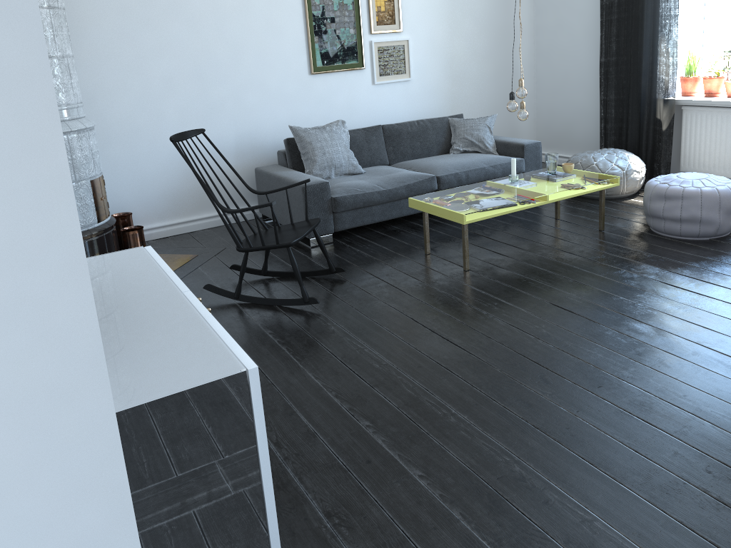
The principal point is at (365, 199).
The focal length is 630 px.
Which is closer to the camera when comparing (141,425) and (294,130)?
(141,425)

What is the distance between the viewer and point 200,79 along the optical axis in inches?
205

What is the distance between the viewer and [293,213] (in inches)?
189

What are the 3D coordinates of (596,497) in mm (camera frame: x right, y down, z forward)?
(727, 940, 1978)

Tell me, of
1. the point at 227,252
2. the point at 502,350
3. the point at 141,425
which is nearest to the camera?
the point at 141,425

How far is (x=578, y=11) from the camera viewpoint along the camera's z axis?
20.9ft

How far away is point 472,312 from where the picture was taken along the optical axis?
3.37 meters

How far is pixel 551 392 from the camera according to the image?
257 centimetres

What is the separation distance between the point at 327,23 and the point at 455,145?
1.62 meters

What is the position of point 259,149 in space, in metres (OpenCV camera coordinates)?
(-0.94, -0.44, 5.55)

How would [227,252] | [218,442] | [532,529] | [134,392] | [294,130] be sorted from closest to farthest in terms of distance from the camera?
1. [218,442]
2. [532,529]
3. [227,252]
4. [294,130]
5. [134,392]

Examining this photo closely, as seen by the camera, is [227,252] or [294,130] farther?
[294,130]

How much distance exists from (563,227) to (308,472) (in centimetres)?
311

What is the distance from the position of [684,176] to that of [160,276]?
291 inches

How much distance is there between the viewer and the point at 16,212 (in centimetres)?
52

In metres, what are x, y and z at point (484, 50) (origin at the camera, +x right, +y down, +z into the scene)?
(1.25, -1.57, 6.61)

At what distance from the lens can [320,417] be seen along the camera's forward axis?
2524 millimetres

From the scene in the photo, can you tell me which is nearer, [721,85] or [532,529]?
[532,529]

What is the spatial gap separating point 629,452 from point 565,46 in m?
5.19

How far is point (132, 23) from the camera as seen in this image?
4861 millimetres

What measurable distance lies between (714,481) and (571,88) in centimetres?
516

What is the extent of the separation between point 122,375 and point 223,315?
5626 millimetres

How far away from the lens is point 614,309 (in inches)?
129
